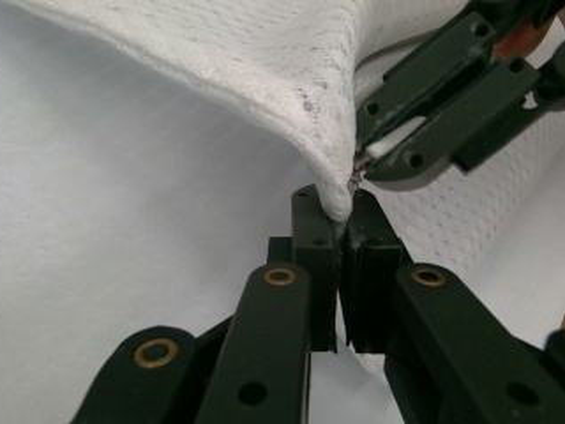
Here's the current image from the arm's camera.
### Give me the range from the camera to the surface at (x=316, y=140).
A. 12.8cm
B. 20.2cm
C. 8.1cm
C

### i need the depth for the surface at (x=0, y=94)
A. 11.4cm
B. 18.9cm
A

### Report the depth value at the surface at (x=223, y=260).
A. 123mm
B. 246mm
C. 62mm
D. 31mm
A

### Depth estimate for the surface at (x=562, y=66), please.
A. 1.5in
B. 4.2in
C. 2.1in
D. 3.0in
D

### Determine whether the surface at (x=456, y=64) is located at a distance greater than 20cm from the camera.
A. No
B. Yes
A

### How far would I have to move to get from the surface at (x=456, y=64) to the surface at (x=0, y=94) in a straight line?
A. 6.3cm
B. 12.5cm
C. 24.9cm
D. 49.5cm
B

